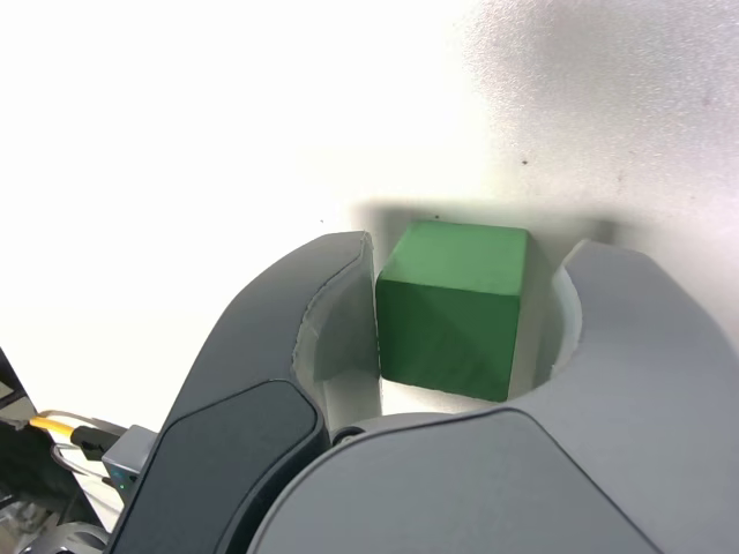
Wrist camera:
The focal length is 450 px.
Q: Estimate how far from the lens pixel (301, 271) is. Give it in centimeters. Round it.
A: 10 centimeters
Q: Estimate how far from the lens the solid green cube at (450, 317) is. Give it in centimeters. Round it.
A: 12 centimeters
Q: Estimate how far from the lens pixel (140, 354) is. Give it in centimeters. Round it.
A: 26 centimeters
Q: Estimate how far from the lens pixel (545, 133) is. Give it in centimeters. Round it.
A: 13 centimeters
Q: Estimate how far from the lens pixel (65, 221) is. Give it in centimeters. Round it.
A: 22 centimeters
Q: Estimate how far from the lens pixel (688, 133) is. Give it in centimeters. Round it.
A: 12 centimeters
